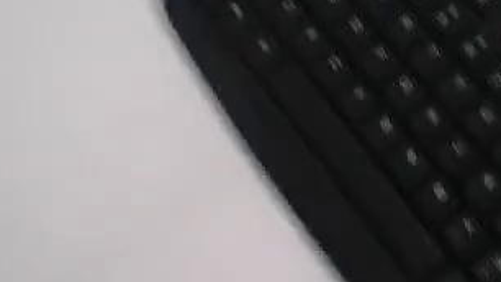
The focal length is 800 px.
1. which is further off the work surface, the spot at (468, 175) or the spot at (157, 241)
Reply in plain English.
Of the spot at (468, 175) and the spot at (157, 241), the spot at (468, 175) is higher.
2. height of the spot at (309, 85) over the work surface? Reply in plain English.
Relative to the work surface, the height of the spot at (309, 85) is 1.7 centimeters.
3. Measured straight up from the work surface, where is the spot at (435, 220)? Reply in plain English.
The spot at (435, 220) is 1.9 centimeters above the work surface.
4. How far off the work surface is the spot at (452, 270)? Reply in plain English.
Measured up from the work surface, the spot at (452, 270) is at 1.9 centimeters.
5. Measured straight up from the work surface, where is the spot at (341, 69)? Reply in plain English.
The spot at (341, 69) is 1.8 centimeters above the work surface.
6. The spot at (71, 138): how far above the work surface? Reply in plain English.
Relative to the work surface, the height of the spot at (71, 138) is 0.0 centimeters.
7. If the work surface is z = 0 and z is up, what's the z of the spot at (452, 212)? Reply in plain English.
Relative to the work surface, the height of the spot at (452, 212) is 1.9 centimeters.
